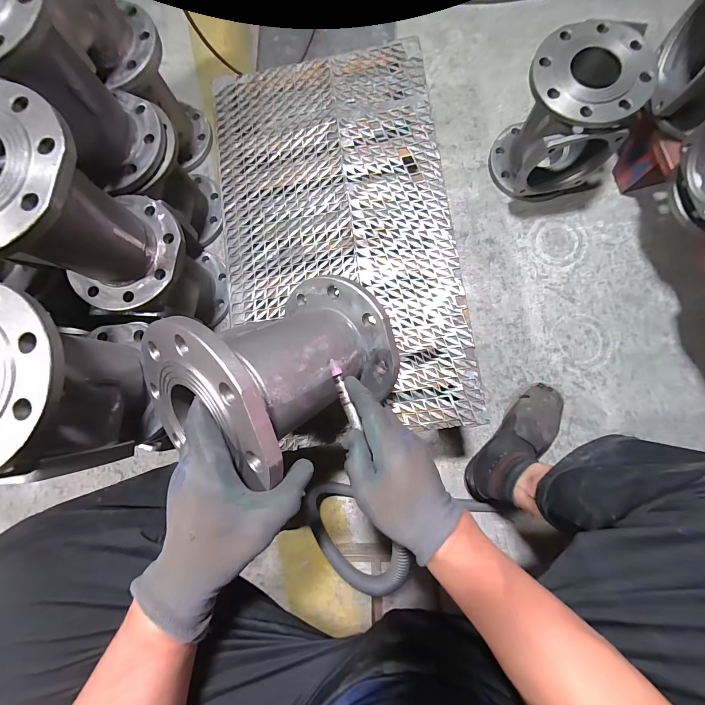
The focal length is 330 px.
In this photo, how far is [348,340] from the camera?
1.307 ft

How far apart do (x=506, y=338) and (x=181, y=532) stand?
0.682 m

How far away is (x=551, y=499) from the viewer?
1.482 feet

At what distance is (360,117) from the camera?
58.2cm

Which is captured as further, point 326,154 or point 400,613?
point 326,154

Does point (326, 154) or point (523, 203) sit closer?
point (326, 154)

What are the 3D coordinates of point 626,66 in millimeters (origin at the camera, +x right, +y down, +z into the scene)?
(446, -465, 532)

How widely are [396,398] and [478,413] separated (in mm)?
126

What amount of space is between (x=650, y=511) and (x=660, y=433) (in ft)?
1.678

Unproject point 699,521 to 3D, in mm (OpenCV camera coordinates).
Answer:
(292, 142, 276)

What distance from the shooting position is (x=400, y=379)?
1.714 feet

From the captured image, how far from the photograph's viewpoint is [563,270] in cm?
72.9

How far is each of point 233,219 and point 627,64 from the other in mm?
698

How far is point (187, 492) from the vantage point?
254 mm

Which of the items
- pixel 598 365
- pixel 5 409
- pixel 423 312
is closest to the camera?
pixel 5 409

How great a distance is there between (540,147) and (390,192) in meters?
0.281

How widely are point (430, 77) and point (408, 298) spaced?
2.130ft

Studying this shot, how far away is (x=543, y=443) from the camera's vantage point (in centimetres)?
63.3

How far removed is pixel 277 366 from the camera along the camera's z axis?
318 millimetres

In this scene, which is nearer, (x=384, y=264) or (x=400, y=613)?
(x=400, y=613)

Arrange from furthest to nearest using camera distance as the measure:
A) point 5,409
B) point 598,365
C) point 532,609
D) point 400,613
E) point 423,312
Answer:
point 598,365 → point 423,312 → point 400,613 → point 5,409 → point 532,609

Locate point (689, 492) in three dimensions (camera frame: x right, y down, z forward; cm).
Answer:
(30.9, 12.8, 30.1)

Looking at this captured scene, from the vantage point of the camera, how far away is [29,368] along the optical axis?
0.305 meters
